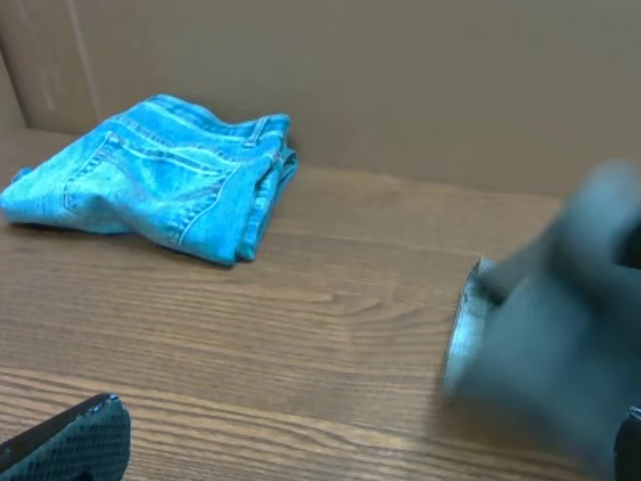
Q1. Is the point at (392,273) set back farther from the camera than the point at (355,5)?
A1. No.

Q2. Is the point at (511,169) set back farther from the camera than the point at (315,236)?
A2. Yes.

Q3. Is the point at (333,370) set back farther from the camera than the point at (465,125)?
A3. No.

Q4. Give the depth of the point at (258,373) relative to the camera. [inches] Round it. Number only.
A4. 13

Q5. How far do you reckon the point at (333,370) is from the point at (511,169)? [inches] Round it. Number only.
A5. 14

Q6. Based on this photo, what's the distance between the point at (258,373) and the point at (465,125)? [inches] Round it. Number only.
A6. 14

